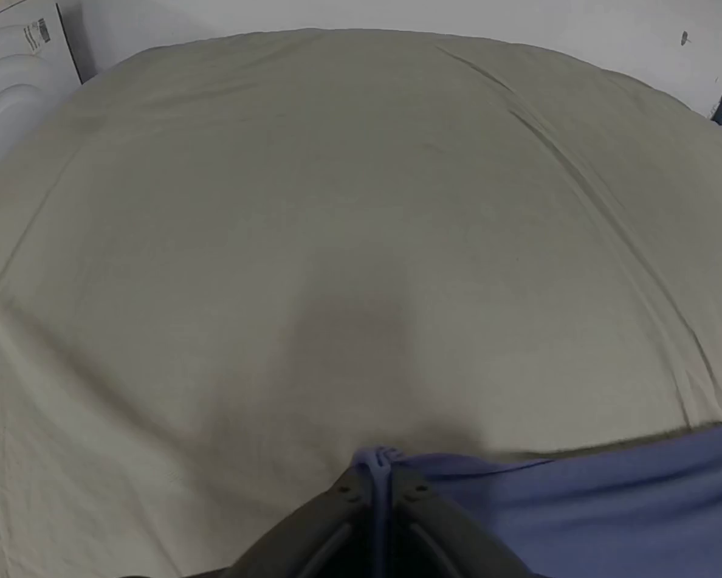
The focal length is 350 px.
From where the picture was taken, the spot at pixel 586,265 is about 165 mm away.
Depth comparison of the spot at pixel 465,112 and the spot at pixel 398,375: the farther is the spot at pixel 465,112.
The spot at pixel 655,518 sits 84 mm from the camera.
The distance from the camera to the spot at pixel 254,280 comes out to 161 mm.
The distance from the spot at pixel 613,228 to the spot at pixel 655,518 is 175 mm.
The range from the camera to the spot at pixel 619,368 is 127 mm.
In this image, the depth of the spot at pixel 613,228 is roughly 185 mm.
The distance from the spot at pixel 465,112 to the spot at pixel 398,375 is 256 mm.
